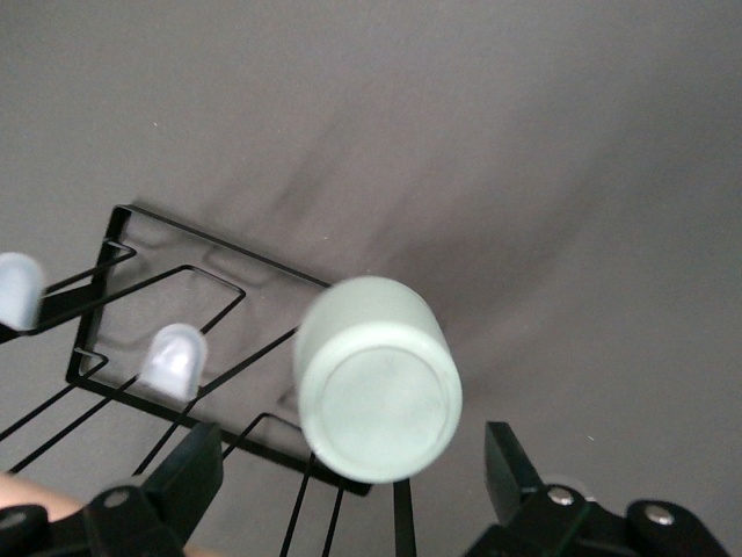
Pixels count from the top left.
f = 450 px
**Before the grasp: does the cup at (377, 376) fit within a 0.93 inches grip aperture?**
No

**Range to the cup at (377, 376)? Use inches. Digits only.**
5.8

